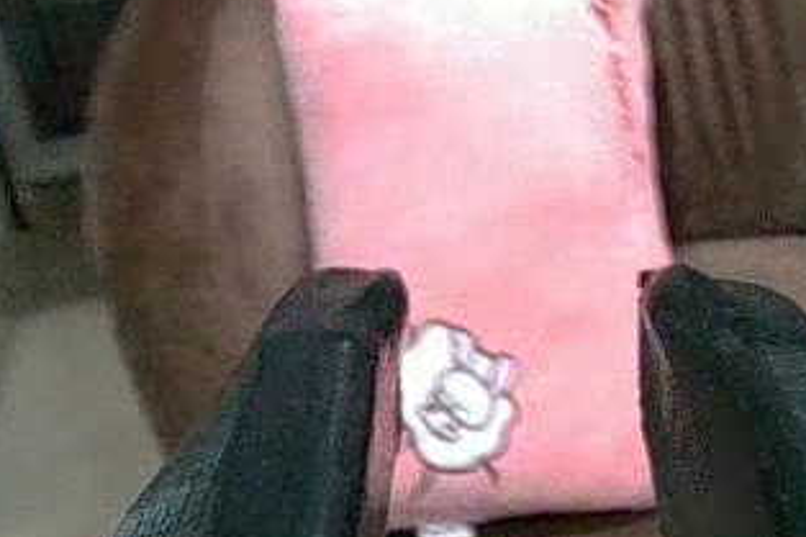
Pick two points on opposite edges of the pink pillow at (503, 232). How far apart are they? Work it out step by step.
True size ≈ 22.7 cm
Edge pixels: (314, 249), (662, 219)
Apparent size = √((662 - 314)² + (249 - 219)²) = 349 px
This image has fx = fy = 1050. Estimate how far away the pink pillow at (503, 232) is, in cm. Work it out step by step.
Distance = focal length · true size / apparent size = 1050 · 22.7 / 349 = 68.3 cm
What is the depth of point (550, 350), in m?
0.613
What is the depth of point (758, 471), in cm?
6.8
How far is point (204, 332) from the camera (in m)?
0.639
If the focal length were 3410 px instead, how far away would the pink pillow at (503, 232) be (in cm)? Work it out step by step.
Distance = focal length · true size / apparent size = 3410 · 22.7 / 349 = 221.8 cm
